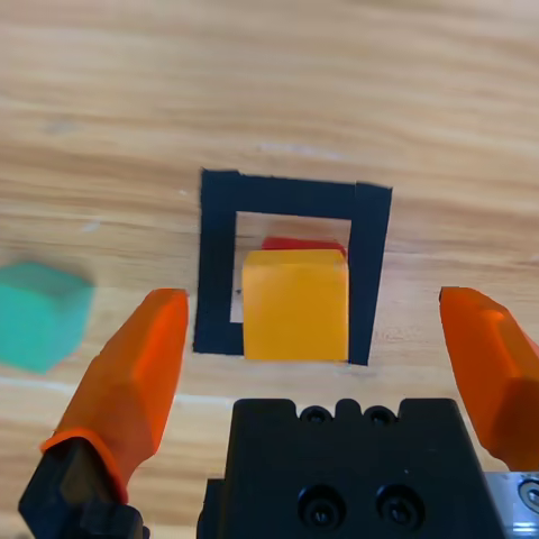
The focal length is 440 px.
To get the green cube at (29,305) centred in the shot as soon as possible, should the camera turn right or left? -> left
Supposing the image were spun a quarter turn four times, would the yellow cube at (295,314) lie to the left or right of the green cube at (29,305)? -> right
